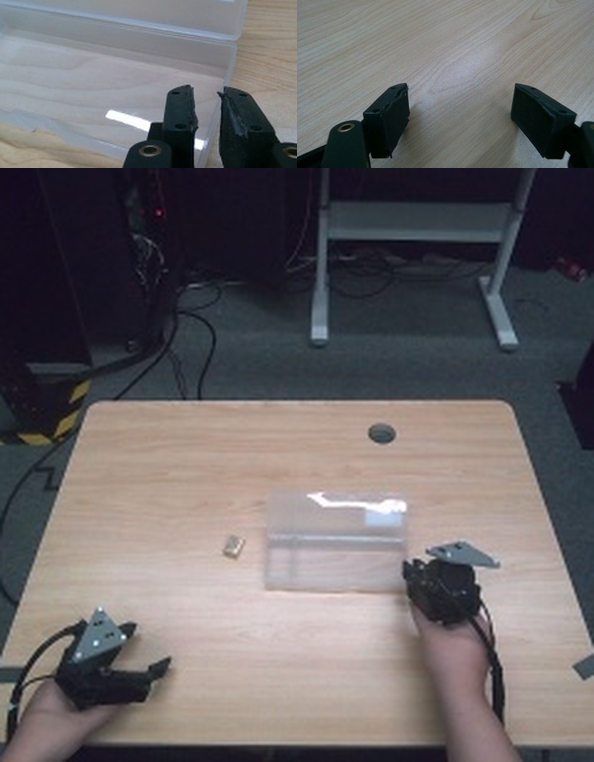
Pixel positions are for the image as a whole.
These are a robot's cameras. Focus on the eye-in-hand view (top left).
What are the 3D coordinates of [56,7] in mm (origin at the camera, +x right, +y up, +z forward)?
(-58, 48, 184)

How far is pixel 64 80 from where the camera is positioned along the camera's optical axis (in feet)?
0.57

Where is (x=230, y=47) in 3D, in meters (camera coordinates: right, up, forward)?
(0.046, 0.020, 0.148)

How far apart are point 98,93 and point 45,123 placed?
33 mm

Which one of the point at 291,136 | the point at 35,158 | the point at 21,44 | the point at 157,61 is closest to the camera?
the point at 291,136

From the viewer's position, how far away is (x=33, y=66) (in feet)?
0.61

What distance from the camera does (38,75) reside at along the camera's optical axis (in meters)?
0.18

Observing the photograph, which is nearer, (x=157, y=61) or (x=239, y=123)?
(x=239, y=123)

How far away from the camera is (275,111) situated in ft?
0.43

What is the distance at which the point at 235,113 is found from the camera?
83 millimetres

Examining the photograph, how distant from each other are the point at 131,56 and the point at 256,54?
3.03 inches

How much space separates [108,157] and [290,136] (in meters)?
0.09

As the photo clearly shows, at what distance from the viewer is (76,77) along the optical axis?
17.2 cm

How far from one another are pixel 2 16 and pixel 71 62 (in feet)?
0.22

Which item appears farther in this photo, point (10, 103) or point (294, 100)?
point (10, 103)

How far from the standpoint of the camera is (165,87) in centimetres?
15.4

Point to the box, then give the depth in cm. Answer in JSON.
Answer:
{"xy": [77, 85], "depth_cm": 16.8}

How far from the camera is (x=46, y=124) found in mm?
155
